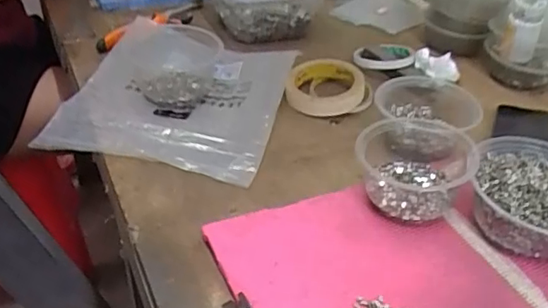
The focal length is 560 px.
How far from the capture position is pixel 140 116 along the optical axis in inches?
24.74

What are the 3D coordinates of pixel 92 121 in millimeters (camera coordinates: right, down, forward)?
(-200, -36, 639)

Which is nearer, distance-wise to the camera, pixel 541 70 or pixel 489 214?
pixel 489 214

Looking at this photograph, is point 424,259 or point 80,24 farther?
point 80,24

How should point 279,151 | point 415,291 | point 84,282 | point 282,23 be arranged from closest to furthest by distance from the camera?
point 415,291 → point 279,151 → point 282,23 → point 84,282

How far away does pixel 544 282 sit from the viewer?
0.476m

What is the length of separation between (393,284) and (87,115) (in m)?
0.392

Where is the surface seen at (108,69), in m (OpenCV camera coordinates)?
(-0.201, -0.103, 0.701)

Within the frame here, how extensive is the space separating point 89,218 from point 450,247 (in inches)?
41.98

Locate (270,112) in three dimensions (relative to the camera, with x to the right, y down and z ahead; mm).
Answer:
(-3, -47, 640)

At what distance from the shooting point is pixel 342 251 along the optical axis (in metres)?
0.482

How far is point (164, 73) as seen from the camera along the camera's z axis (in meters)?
0.706

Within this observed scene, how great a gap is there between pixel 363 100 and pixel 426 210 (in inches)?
8.43

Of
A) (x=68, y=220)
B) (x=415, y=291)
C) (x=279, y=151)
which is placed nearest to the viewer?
(x=415, y=291)

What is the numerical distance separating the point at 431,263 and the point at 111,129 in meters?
0.372

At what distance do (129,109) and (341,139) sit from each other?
24.0cm

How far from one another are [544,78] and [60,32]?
68.1 centimetres

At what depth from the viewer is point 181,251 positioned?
1.623ft

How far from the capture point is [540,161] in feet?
1.664

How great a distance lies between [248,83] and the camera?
71.8 cm

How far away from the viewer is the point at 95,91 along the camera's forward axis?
2.199 feet

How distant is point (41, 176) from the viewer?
119.7 cm

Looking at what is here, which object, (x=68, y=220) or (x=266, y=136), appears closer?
(x=266, y=136)
